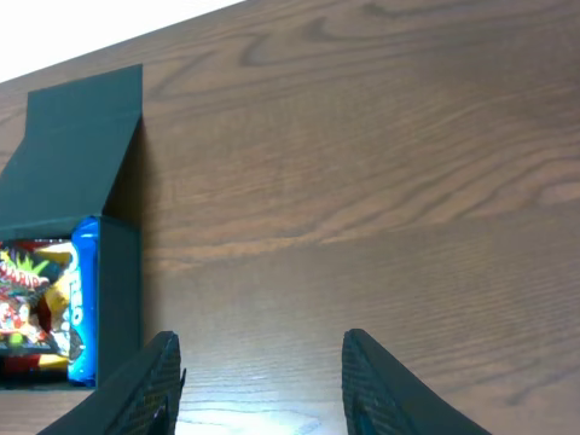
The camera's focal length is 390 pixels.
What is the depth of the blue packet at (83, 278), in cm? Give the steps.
Real span: about 17.3 cm
Edges: (82, 383), (85, 219)
Span in pixels = sqrt((85 - 82)^2 + (383 - 219)^2) = 164 px
Depth = focal length * real span / span in pixels = 390 * 17.3 / 164 = 41.1 cm
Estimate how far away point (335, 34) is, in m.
0.49
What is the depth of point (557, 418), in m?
0.35
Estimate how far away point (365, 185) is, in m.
0.44
